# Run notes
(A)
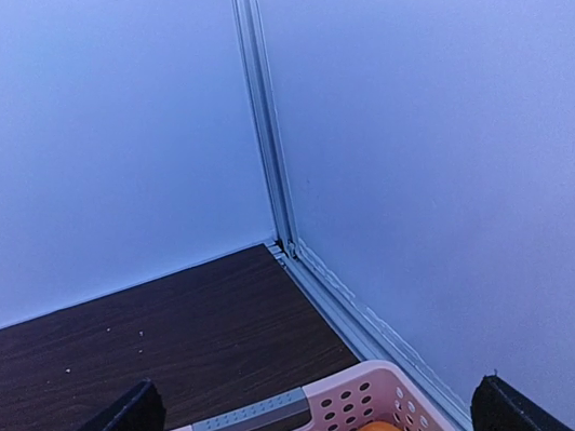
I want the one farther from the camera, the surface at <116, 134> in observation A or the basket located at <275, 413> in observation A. The surface at <116, 134> in observation A.
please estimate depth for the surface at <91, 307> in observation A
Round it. 51 cm.
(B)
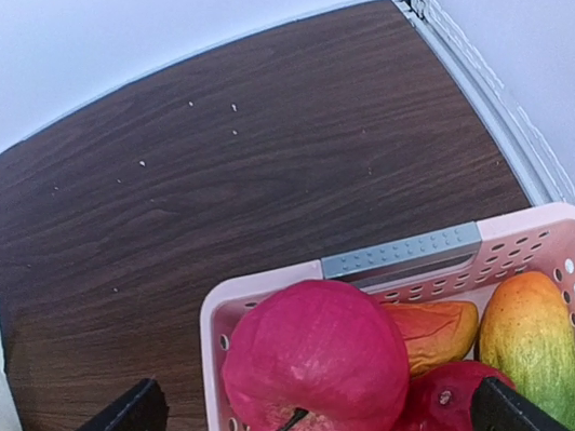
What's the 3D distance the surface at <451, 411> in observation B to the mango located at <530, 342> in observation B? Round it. 6 cm.
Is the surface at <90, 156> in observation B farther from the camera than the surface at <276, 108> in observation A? No.
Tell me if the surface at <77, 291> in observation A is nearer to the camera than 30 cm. No.
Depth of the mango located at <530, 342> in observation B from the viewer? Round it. 14 cm.
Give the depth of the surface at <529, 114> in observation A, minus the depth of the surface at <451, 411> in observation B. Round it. 5 cm.
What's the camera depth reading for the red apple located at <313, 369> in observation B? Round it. 12 cm.
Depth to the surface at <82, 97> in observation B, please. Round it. 47 cm.
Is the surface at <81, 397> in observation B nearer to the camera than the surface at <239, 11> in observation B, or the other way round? The surface at <81, 397> in observation B.
